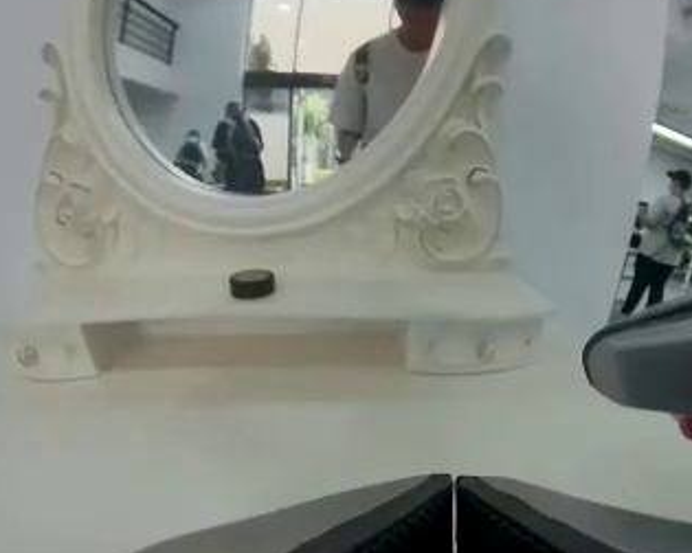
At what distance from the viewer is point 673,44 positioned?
1851 mm

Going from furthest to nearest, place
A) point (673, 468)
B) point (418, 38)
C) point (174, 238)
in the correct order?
point (174, 238) > point (418, 38) > point (673, 468)

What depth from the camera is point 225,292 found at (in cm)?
38.9

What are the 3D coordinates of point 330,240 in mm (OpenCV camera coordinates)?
(-20, -47, 439)

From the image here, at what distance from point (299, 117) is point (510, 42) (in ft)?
0.930

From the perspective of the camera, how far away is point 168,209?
0.424 m

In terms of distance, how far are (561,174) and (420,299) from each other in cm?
31.5

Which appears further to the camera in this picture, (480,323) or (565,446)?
(480,323)

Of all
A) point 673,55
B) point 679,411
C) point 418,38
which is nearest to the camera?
point 679,411

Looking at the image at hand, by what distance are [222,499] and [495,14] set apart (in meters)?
0.585

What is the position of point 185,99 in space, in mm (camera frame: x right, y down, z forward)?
(-221, -232, 428)

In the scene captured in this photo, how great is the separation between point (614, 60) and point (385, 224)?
46.0 cm

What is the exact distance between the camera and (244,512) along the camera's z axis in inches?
8.68

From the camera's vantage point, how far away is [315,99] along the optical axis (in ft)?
1.383

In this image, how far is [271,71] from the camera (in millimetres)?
417

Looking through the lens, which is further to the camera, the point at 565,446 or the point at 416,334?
the point at 416,334

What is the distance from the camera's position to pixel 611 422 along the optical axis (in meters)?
0.249

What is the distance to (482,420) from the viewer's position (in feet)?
0.943

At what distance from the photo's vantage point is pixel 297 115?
428mm

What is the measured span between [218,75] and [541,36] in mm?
442

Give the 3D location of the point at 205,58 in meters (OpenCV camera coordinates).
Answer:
(-0.198, -0.284, 0.414)

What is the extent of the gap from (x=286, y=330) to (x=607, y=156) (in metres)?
0.574

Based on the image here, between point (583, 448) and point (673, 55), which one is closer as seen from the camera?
point (583, 448)
